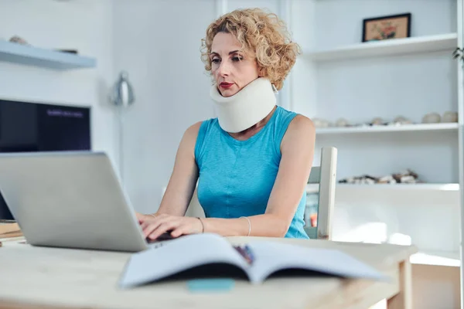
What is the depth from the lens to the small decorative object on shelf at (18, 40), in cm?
325.6
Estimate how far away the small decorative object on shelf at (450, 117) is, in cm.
300.6
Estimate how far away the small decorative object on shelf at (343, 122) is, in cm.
332.0
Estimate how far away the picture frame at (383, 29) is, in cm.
329.5
